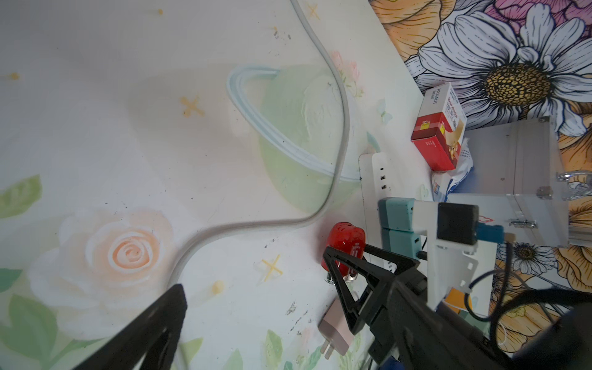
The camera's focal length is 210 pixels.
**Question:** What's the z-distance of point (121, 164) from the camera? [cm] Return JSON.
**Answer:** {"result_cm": 17.3}

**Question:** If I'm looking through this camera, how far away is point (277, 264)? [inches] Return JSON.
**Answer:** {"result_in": 9.8}

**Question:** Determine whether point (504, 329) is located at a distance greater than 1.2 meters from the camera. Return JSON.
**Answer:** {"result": false}

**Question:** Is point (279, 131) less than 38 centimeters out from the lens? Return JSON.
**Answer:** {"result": true}

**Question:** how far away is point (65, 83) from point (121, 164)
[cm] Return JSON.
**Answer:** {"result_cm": 6.5}

